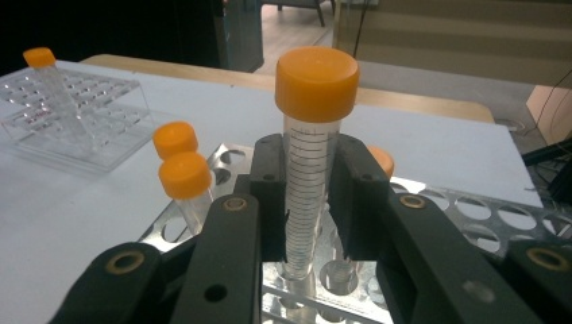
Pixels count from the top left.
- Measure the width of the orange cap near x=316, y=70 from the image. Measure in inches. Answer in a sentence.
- From the image, the width of the orange cap near x=316, y=70 is estimated at 0.7 in.
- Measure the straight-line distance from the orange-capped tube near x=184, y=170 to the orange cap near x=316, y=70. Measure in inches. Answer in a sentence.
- The estimated distance from the orange cap near x=316, y=70 to the orange-capped tube near x=184, y=170 is 3.3 in.
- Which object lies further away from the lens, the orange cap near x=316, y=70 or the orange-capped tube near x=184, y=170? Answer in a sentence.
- Checking the orange cap near x=316, y=70 against the orange-capped tube near x=184, y=170, the farther from the camera turns out to be the orange-capped tube.
